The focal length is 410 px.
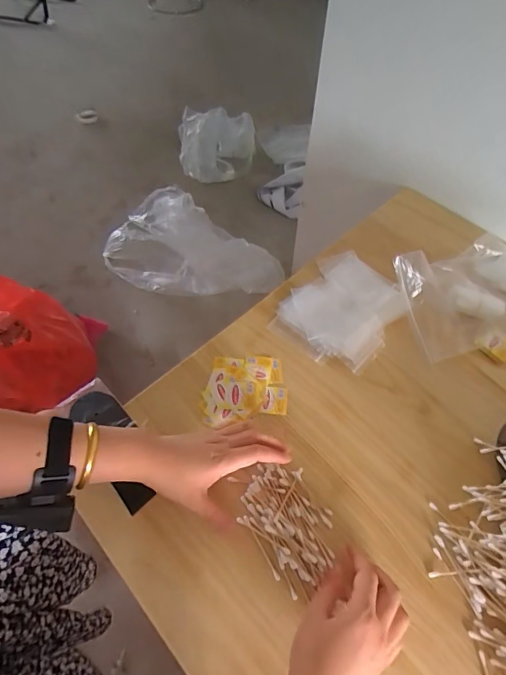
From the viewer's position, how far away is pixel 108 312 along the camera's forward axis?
4.096 feet

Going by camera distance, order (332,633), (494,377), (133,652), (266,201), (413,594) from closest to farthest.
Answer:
1. (332,633)
2. (413,594)
3. (494,377)
4. (133,652)
5. (266,201)

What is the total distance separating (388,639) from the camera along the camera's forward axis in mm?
390

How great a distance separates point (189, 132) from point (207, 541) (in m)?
1.355

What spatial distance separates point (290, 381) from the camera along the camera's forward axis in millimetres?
578

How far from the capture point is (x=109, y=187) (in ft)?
4.761

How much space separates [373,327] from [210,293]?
2.355 feet

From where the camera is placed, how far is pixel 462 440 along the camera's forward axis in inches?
20.88

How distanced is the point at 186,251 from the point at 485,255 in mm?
837

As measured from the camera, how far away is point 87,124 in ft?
5.878

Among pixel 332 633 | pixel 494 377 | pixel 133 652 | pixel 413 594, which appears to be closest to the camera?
pixel 332 633

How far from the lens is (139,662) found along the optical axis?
0.859 m

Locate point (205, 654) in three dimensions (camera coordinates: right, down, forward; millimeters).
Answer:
(-46, 308, 427)

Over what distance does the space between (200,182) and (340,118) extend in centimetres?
68.7

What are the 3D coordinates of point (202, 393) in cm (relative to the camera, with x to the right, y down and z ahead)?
(-6.8, 7.4, 57.1)

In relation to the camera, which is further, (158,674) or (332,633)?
(158,674)

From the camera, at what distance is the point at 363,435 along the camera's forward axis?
0.537 meters

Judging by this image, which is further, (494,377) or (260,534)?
(494,377)

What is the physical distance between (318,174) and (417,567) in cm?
99.8

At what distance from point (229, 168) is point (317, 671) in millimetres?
1442

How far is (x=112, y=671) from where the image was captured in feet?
2.636

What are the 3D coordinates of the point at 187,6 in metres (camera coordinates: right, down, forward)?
(-0.356, -1.813, 2.162)

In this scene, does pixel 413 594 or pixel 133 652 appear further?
pixel 133 652
